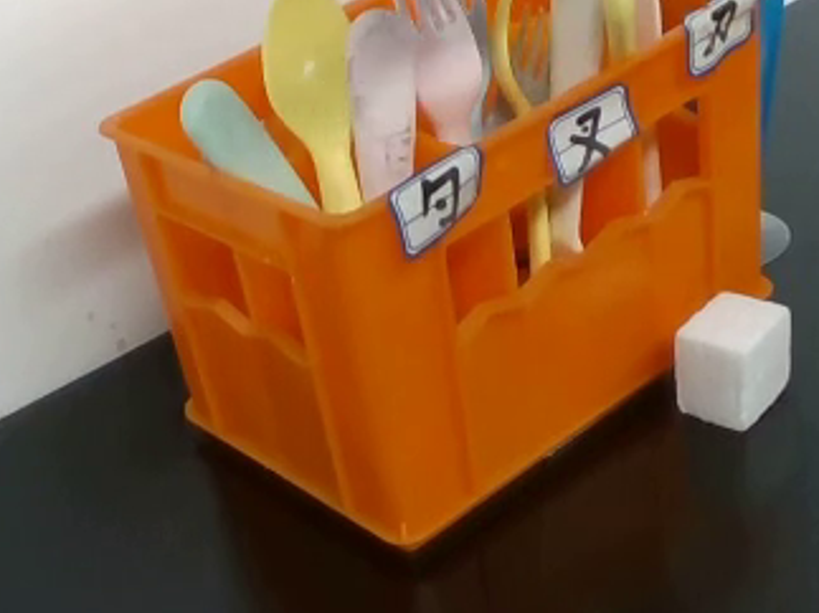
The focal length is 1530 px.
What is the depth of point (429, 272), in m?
0.478
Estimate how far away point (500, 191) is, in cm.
48.4
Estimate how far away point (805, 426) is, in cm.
53.9
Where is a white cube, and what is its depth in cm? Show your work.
Pixel: (734, 348)
Opposite edges: (732, 295), (732, 429)
Span in the image = 429 - 295 = 134 px
Actual span: about 4.9 cm
Depth = focal length * actual span / span in the image = 1530 * 4.9 / 134 = 55.9 cm
